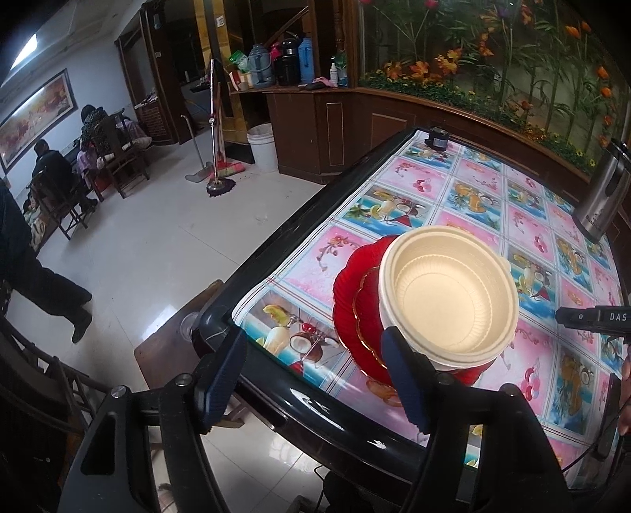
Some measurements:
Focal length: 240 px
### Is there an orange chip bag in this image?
No.

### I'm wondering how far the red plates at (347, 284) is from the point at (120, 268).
From the point at (120, 268) to the red plates at (347, 284) it is 1.92 meters.

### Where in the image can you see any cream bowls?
(449, 292)

